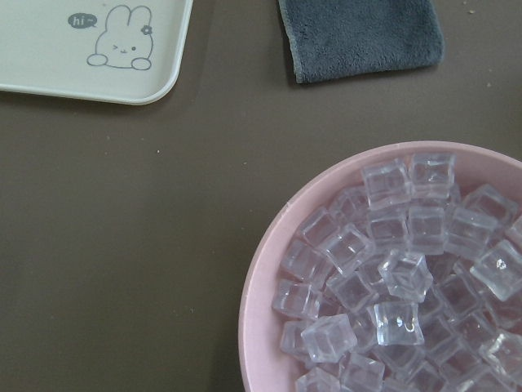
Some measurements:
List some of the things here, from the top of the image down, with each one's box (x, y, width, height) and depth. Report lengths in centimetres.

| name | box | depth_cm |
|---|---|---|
| white tray | [0, 0, 192, 105] | 33.9 |
| gray cloth | [279, 0, 165, 83] | 31.5 |
| pink bowl | [238, 141, 284, 251] | 21.4 |
| clear plastic ice cube | [409, 153, 46, 45] | 21.4 |
| clear plastic ice cube | [361, 158, 50, 53] | 21.8 |
| clear plastic ice cube | [408, 206, 38, 49] | 22.4 |
| clear plastic ice cube | [445, 207, 53, 53] | 21.8 |
| clear plastic ice cube | [297, 207, 41, 40] | 23.8 |
| clear plastic ice cube | [367, 208, 42, 43] | 22.8 |
| clear plastic ice cube | [318, 225, 56, 51] | 23.4 |
| clear plastic ice cube | [281, 238, 53, 51] | 23.9 |
| clear plastic ice cube | [470, 240, 52, 61] | 21.1 |
| clear plastic ice cube | [378, 250, 55, 52] | 22.5 |
| clear plastic ice cube | [326, 272, 52, 40] | 23.3 |
| clear plastic ice cube | [272, 279, 50, 41] | 24.0 |
| clear plastic ice cube | [374, 301, 50, 44] | 22.5 |
| clear plastic ice cube | [301, 314, 56, 49] | 22.5 |
| clear plastic ice cube | [479, 330, 43, 55] | 21.1 |
| clear plastic ice cube | [340, 354, 45, 38] | 22.6 |

